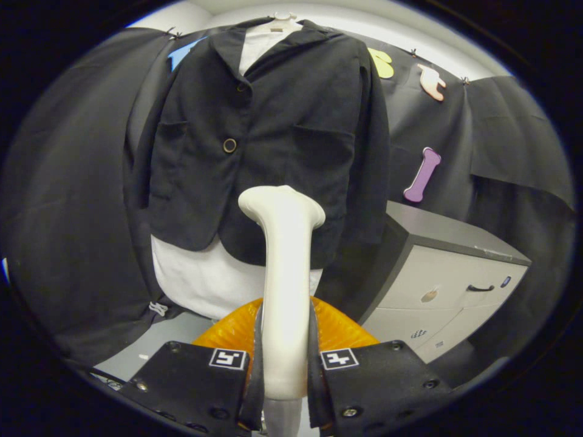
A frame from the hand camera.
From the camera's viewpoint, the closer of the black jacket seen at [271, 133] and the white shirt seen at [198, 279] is the black jacket.
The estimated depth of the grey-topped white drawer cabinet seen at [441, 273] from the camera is 0.262 meters.
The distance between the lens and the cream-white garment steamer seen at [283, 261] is 0.128 meters.
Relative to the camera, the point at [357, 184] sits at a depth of 0.319 meters.
